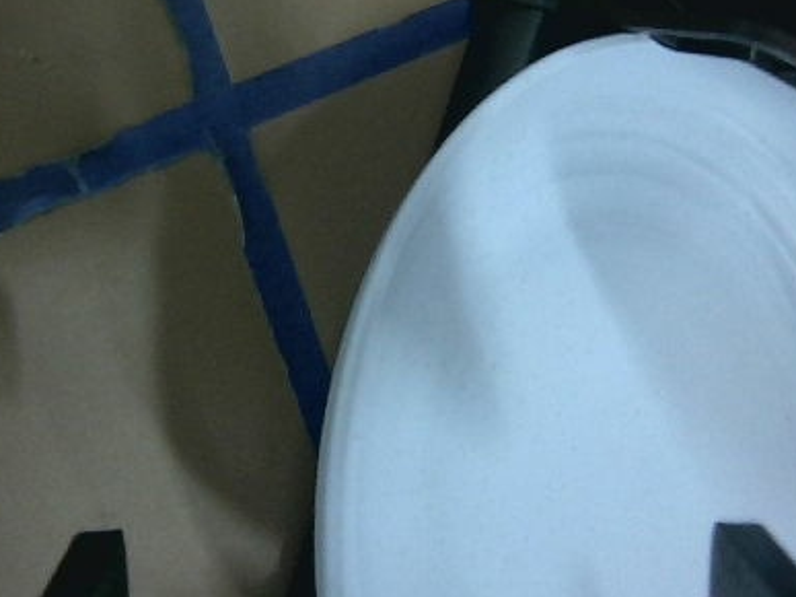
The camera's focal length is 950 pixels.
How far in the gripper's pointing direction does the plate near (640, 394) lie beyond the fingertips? roughly 7.5 cm
